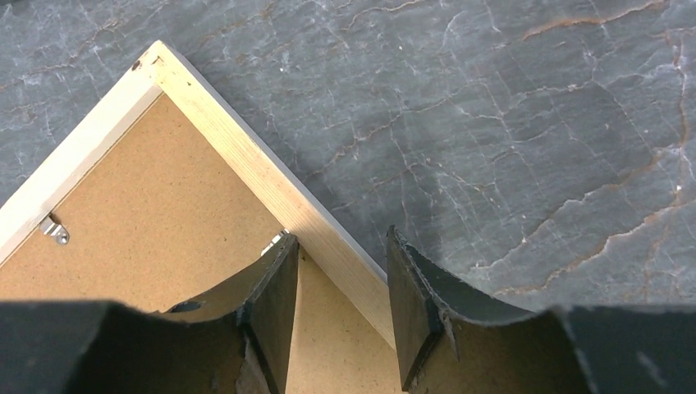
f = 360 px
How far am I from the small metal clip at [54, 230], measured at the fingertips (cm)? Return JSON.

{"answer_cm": 15.3}

